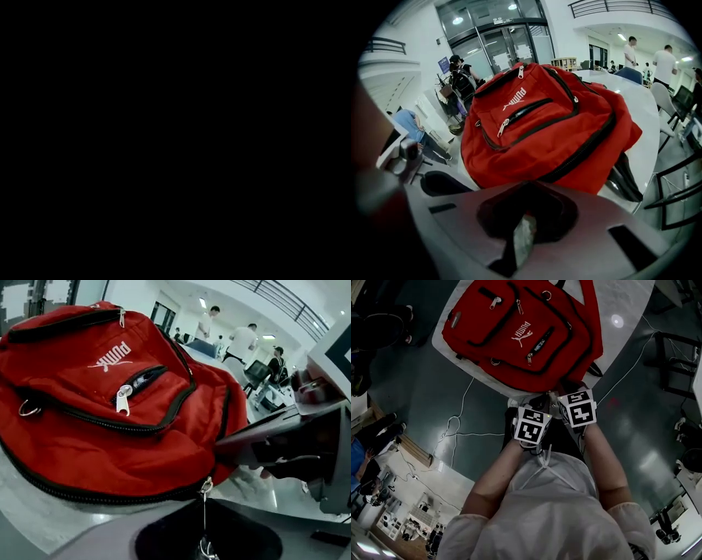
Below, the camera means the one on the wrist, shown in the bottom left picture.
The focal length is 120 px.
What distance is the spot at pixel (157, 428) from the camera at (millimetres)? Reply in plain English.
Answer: The spot at pixel (157, 428) is at a depth of 119 mm.
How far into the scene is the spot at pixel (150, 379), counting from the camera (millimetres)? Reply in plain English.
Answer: The z-distance from the camera to the spot at pixel (150, 379) is 174 mm.
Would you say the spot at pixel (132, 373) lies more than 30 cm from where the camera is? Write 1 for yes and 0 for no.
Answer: 0
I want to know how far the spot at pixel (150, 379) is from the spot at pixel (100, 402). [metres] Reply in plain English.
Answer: The spot at pixel (150, 379) and the spot at pixel (100, 402) sit about 0.073 m from each other.
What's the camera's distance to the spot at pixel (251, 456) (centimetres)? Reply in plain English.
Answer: From the viewpoint of this photo, the spot at pixel (251, 456) is 9.2 cm away.
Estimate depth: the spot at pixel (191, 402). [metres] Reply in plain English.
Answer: From the viewpoint of this photo, the spot at pixel (191, 402) is 0.166 m away.
